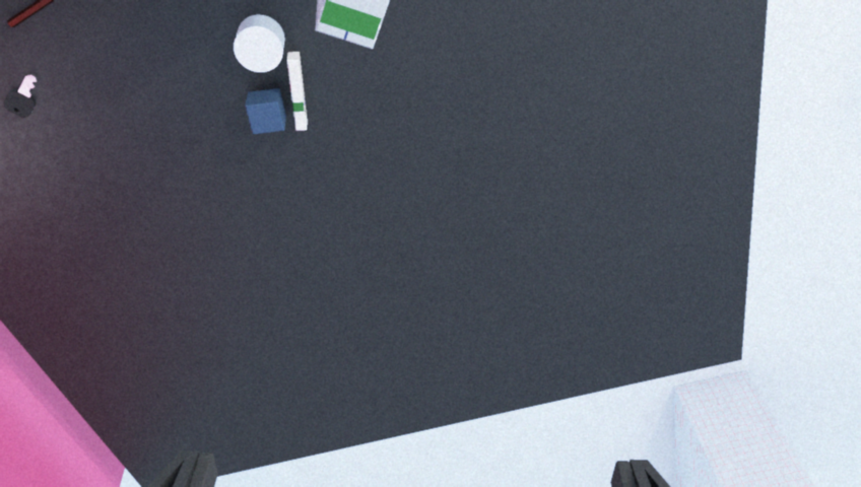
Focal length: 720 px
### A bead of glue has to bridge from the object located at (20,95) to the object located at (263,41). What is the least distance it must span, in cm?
15.7 cm.

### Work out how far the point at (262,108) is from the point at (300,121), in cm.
3.3 cm.

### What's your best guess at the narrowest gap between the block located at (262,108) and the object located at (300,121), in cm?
0.8 cm.

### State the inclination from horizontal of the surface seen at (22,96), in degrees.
3 degrees.

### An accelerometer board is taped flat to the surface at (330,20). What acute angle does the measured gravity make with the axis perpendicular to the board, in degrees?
0 degrees.

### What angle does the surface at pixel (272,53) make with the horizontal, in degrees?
0 degrees.

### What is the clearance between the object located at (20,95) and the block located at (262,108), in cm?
15.8 cm.

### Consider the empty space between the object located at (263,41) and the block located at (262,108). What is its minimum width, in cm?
2.5 cm.

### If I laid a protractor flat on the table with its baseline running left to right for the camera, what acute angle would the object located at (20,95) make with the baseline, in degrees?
52 degrees.

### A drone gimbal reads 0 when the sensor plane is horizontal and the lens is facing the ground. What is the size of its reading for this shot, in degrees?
38 degrees.

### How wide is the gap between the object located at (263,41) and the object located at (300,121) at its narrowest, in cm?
0.5 cm.

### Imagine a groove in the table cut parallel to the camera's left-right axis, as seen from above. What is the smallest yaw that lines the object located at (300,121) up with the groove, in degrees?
90 degrees.

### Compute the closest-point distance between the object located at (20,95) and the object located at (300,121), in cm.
19.3 cm.

